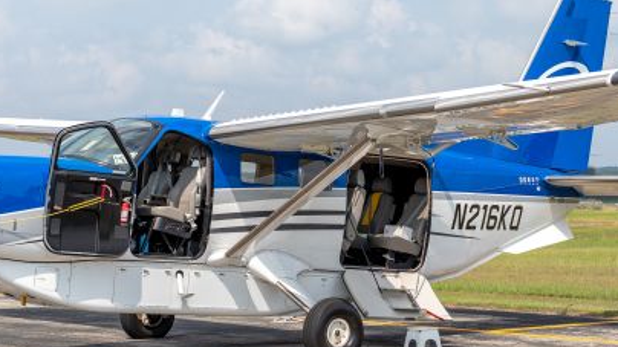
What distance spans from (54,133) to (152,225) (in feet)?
13.4

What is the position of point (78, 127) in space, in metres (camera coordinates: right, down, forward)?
(-2.58, -0.51, 12.41)

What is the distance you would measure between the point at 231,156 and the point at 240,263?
1318 mm

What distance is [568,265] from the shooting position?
37.9 metres

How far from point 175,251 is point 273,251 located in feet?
4.36

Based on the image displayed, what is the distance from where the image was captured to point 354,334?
13.3m

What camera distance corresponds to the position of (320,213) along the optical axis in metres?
14.3

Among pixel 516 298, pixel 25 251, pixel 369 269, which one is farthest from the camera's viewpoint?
pixel 516 298

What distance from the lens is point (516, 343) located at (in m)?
15.2

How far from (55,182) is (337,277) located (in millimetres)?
4071

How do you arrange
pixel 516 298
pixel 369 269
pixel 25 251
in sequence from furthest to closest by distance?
pixel 516 298 → pixel 369 269 → pixel 25 251

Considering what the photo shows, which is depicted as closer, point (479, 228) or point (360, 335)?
point (360, 335)

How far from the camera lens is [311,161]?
1438 cm

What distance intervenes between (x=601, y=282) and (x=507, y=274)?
3.96 metres

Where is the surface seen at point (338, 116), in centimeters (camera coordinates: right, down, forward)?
(34, -64, 1245)

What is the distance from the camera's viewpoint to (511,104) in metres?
11.7

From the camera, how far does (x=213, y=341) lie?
49.5 feet

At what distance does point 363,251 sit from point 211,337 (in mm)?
2566

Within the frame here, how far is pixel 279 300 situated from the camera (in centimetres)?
1380

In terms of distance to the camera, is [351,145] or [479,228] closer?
[351,145]

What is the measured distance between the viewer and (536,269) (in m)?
36.3

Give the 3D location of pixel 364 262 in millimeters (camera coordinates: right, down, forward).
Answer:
(762, 1211, 15038)

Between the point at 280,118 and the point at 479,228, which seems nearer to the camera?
the point at 280,118
